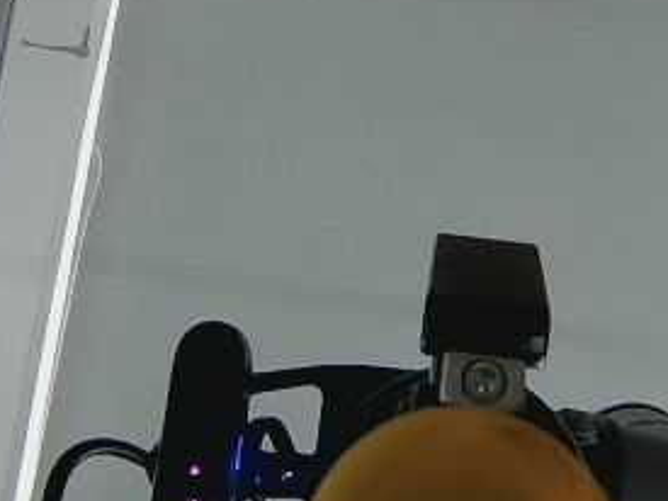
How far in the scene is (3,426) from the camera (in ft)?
8.006

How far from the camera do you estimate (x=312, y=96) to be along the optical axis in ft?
7.884

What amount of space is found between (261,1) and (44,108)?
0.515 m

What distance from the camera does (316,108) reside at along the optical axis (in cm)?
240.3

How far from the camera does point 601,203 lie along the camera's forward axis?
93.10 inches

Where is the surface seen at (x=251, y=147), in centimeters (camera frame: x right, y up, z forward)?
(-17.6, 22.2, 241.1)

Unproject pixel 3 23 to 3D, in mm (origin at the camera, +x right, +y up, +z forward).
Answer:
(-398, 275, 1366)

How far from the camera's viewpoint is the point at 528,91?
7.791ft

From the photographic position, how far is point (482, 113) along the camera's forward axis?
93.71 inches

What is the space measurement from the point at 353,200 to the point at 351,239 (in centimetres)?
8.3

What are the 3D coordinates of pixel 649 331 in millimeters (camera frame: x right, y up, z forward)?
(666, -172, 2362)

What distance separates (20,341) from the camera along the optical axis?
2.439 meters

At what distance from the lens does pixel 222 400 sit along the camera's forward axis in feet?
1.138

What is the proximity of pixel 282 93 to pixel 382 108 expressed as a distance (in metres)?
0.216

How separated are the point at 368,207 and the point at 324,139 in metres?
0.173

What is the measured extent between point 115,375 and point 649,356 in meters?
1.120

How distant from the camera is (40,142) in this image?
7.997 feet

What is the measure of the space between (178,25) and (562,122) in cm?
85.5
